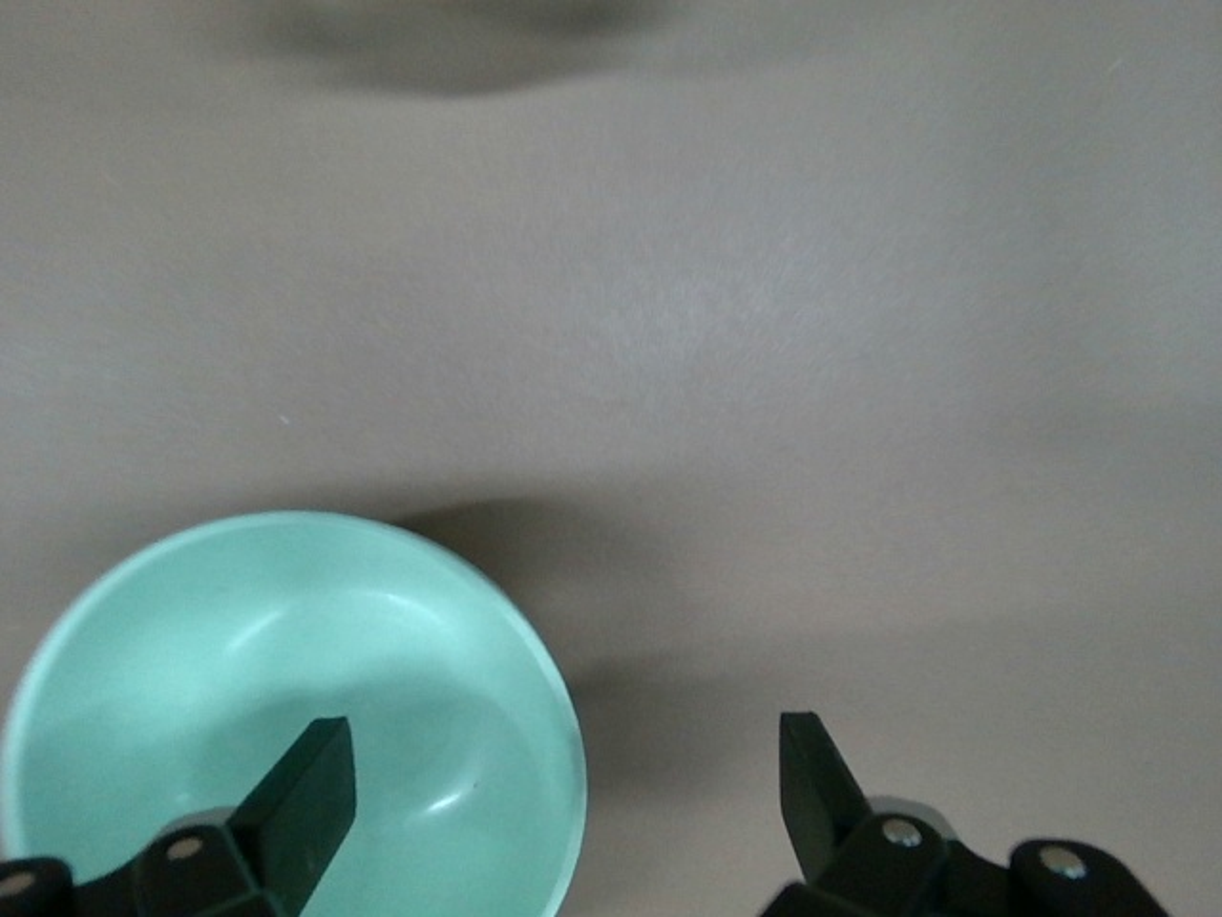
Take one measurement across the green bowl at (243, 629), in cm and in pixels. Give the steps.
Real size ≈ 13.2 cm
Edge pixels: (30, 670), (583, 755)
Apparent size = sqrt((583 - 30)^2 + (755 - 670)^2) = 559 px
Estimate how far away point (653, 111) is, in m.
0.211
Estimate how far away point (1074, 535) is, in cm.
22.3
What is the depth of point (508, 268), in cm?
21.2
